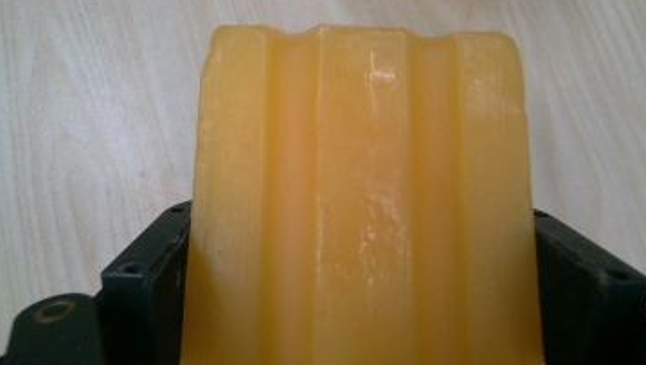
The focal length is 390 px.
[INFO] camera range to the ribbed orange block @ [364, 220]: 7.5 cm
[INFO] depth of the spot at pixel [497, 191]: 7.8 cm
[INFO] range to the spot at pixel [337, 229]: 7.4 cm
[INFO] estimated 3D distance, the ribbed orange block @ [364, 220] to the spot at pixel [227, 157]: 3.0 cm
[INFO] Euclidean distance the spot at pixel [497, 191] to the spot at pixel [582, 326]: 2.7 cm
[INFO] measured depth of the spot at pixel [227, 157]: 7.7 cm
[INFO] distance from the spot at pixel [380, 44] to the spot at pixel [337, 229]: 4.0 cm
